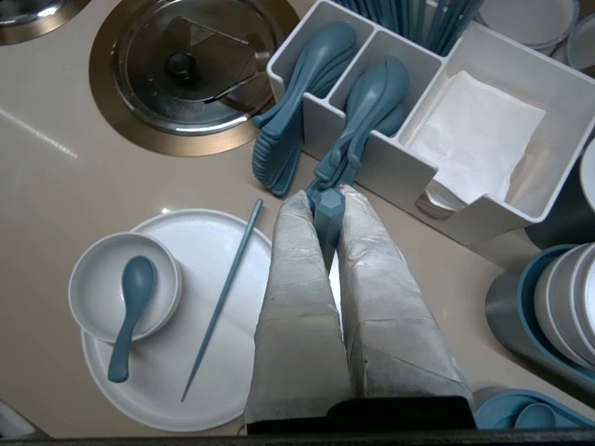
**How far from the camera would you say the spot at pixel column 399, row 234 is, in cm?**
About 48.2 cm.

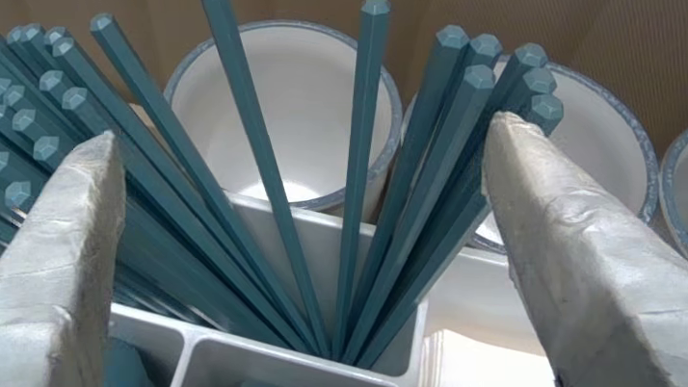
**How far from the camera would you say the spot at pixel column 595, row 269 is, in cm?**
About 8.9 cm.

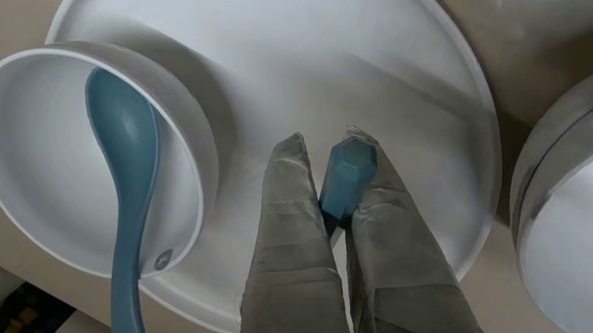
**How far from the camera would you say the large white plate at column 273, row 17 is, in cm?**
About 22.3 cm.

